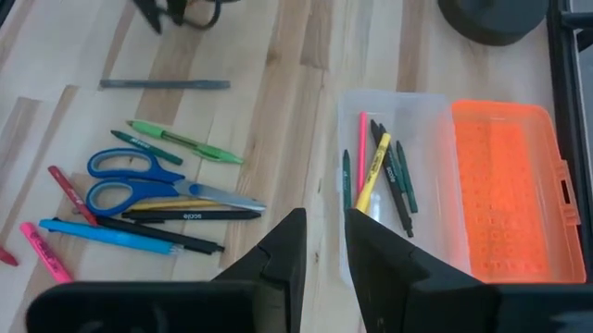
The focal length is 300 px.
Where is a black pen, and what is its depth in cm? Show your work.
Location: (153, 215)
Opposite edges: (122, 216), (259, 216)
Apparent span = 259 − 122 = 137 px
Real span ≈ 14.2 cm
Distance = focal length × real span ÷ apparent span = 300 × 14.2 ÷ 137 = 31.1 cm
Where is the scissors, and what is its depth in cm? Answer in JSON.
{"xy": [159, 183], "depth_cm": 32.3}
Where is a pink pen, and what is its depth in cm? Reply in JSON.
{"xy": [54, 266], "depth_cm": 29.3}
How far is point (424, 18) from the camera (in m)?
0.432
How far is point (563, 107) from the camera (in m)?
0.402
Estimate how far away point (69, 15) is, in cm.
37.5
